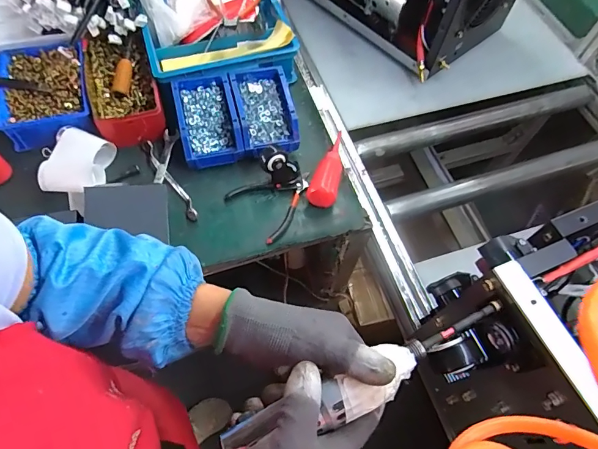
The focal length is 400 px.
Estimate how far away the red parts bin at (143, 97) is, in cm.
75.5
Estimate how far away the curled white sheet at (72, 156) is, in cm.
68.0
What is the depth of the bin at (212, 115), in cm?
74.0
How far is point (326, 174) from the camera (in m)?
0.702
